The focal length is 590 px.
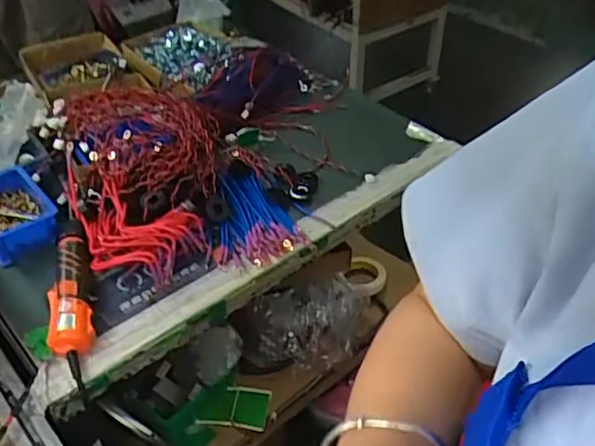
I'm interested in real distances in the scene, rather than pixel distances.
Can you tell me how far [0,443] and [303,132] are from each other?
2.286 ft

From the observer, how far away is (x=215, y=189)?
36.00 inches

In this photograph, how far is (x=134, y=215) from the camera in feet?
2.87

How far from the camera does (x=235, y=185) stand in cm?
95.4

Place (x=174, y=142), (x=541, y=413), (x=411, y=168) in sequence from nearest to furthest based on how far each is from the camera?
1. (x=541, y=413)
2. (x=174, y=142)
3. (x=411, y=168)

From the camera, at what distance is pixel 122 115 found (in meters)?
0.98

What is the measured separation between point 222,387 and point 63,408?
41.3cm

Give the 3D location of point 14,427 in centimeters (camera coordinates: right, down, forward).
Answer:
(-31.5, 22.9, 67.7)

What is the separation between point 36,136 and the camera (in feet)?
3.28

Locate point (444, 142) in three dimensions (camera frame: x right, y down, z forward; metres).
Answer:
(0.269, -0.147, 1.060)

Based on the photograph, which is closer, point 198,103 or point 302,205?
point 302,205

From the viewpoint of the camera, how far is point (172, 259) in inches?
31.94

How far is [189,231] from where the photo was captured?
845 millimetres

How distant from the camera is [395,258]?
4.251ft

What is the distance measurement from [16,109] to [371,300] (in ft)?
2.48

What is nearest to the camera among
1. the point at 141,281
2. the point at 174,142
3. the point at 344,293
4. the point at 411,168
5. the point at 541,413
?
the point at 541,413

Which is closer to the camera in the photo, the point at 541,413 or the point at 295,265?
the point at 541,413

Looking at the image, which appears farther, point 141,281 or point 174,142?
point 174,142

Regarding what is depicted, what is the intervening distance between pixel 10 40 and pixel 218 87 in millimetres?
797

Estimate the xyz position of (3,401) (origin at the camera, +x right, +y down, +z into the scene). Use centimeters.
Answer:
(-34.6, 21.0, 71.7)

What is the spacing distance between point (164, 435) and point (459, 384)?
0.83m

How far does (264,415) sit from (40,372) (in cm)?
50.4

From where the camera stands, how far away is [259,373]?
1.15 metres
